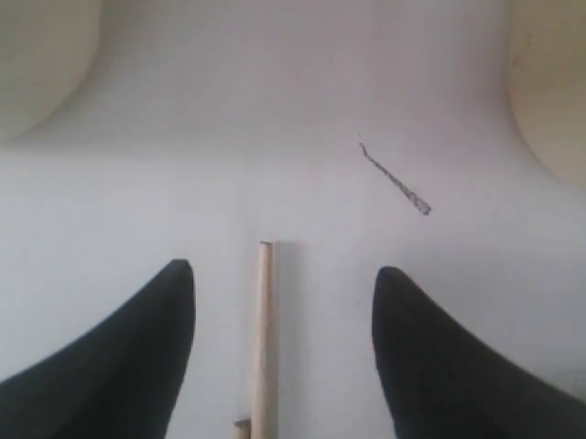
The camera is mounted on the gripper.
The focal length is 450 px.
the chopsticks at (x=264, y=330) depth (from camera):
0.168 m.
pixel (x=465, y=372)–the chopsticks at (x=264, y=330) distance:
0.104 m.
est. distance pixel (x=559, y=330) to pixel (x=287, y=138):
0.133 m.
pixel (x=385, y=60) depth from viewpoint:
0.192 m.
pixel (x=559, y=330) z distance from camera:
0.182 m.
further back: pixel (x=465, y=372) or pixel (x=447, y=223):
Pixel (x=447, y=223).
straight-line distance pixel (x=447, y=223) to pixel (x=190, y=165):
0.105 m.
